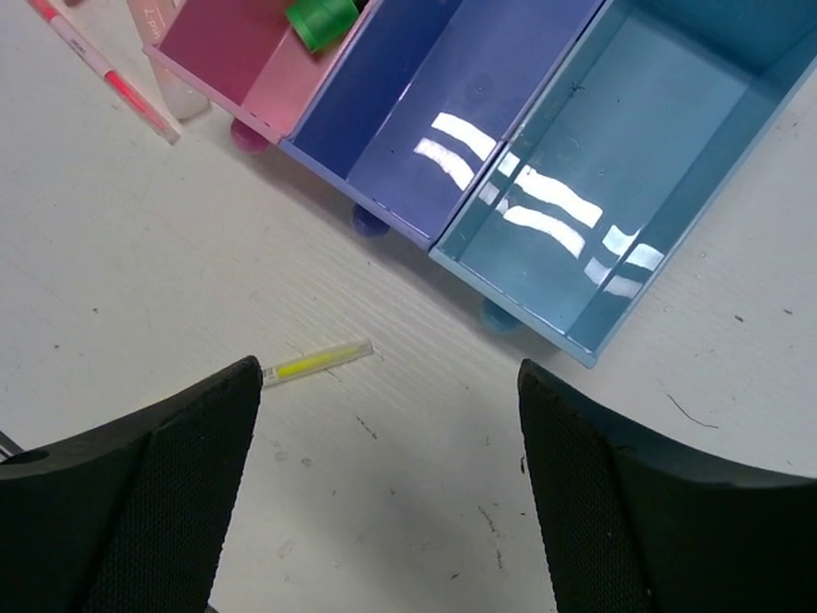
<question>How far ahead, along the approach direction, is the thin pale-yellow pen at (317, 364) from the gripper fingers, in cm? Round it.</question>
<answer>7cm.</answer>
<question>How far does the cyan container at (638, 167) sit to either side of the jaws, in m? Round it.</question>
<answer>Right: 0.12m.</answer>
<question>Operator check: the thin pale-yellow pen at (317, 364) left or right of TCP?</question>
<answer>Left.</answer>
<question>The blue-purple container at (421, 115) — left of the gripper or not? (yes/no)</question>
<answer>No.</answer>
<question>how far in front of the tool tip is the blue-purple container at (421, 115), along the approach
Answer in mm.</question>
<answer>163mm.</answer>
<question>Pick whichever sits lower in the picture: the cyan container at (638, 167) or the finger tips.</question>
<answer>The finger tips.</answer>
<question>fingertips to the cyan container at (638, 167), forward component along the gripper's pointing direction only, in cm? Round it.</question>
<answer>13cm.</answer>
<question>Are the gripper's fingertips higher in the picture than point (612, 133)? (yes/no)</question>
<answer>No.</answer>
